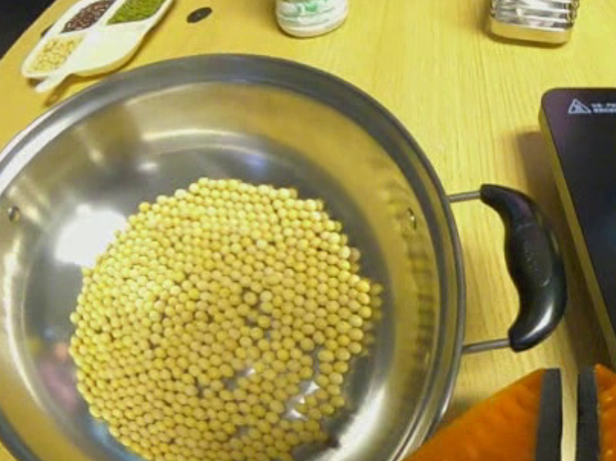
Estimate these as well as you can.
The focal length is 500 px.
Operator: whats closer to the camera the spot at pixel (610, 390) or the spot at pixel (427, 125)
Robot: the spot at pixel (610, 390)
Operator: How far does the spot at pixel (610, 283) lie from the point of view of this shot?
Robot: about 17.2cm
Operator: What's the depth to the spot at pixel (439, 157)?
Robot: about 29.8cm
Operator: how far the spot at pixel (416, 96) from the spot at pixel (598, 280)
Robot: about 21.5cm
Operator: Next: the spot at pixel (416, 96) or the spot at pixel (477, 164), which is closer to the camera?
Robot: the spot at pixel (477, 164)
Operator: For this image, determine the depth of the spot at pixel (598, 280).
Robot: about 17.5cm
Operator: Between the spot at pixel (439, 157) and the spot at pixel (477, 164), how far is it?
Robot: about 2.5cm
